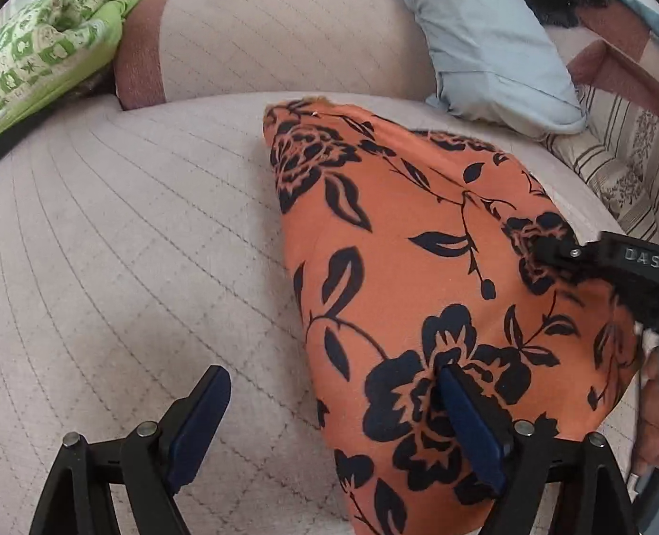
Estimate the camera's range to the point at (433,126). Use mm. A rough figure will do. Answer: 335 mm
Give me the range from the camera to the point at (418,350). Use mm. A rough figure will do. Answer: 102 mm
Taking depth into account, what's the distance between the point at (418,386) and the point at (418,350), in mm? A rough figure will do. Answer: 14 mm
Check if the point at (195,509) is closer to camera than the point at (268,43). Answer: yes
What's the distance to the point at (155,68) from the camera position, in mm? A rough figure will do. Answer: 332 mm
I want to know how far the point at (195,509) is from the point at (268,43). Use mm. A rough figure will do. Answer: 543 mm
